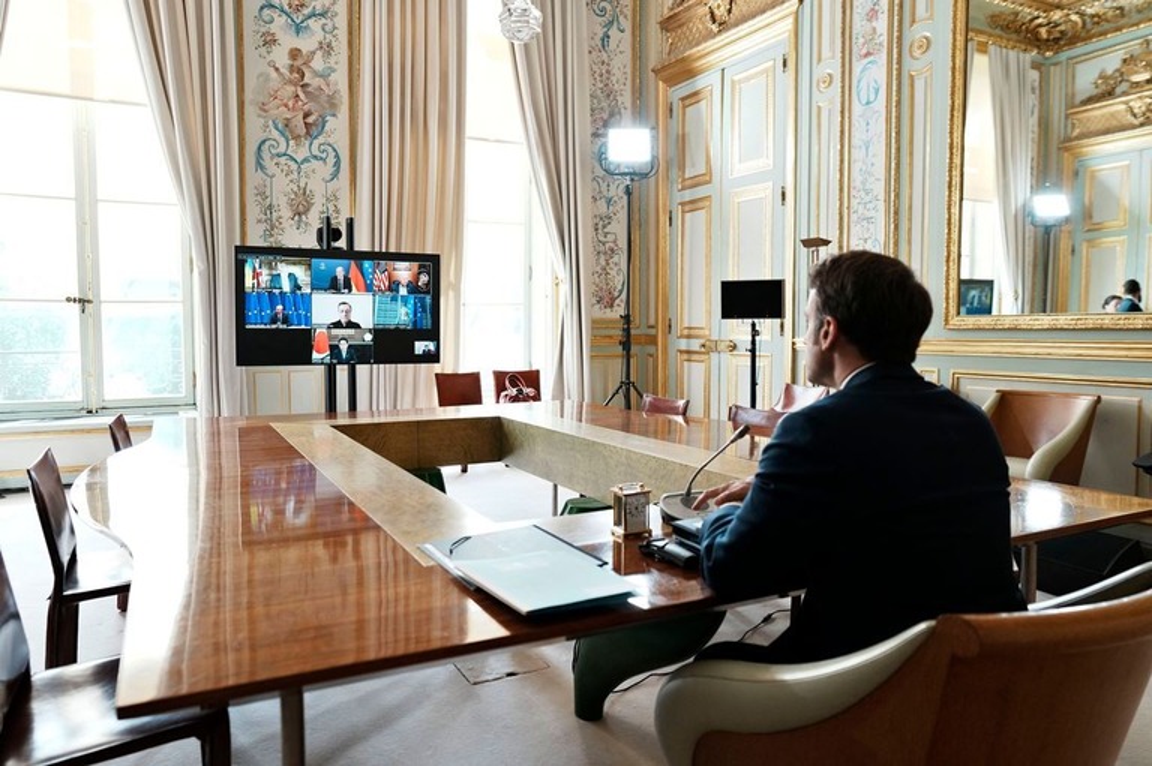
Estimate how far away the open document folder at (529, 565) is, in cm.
125.8
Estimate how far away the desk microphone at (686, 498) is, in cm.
166.0
